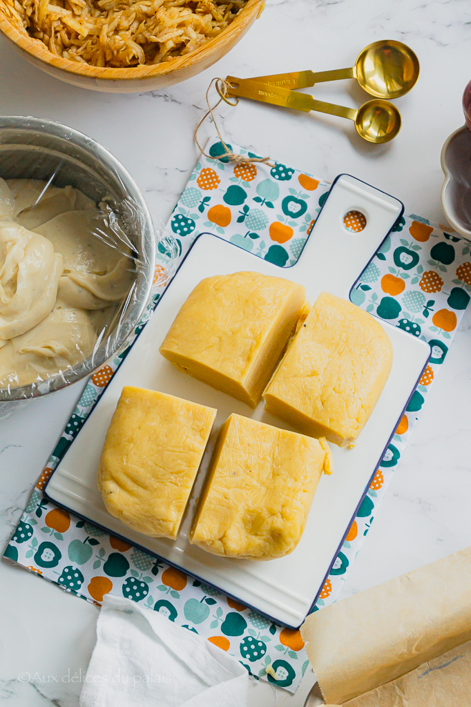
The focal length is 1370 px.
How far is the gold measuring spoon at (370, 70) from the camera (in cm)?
98.5
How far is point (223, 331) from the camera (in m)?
0.92
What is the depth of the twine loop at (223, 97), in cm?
97.9
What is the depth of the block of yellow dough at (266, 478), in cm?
90.4
